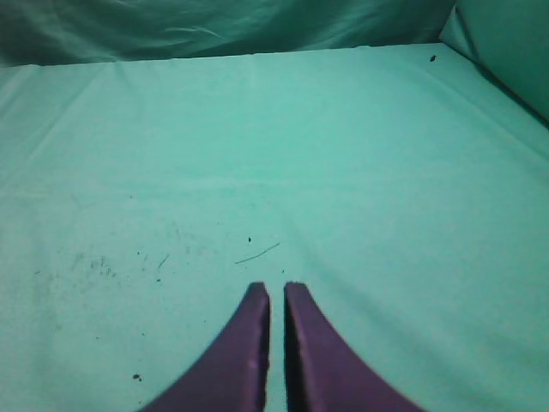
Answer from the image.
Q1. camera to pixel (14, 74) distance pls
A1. Somewhere near 68.1 centimeters.

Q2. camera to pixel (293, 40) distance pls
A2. Somewhere near 68.7 centimeters.

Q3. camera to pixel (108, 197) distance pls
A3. Somewhere near 39.1 centimeters.

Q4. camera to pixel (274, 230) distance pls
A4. Somewhere near 34.0 centimeters.

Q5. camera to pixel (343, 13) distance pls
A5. Somewhere near 66.0 centimeters.

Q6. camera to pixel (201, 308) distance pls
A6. Somewhere near 28.5 centimeters.

